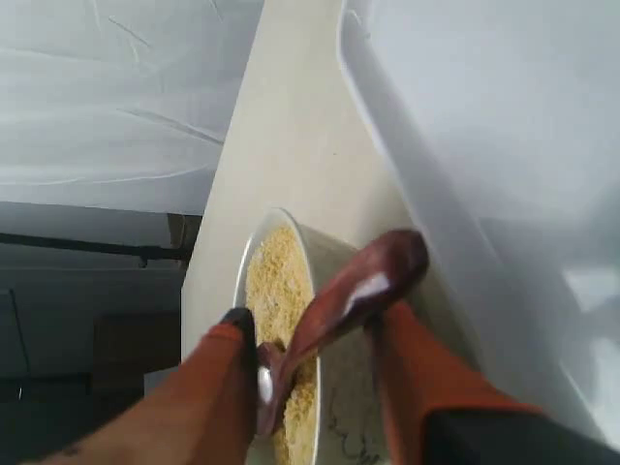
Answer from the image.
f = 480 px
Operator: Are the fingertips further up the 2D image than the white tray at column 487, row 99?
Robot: No.
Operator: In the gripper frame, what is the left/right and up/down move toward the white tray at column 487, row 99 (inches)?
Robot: It's 2.4 in right and 2.1 in up.
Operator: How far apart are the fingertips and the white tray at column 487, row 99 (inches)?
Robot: 4.1 in away.
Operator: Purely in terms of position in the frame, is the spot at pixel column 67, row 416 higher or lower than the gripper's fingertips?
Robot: The spot at pixel column 67, row 416 is lower in the frame.
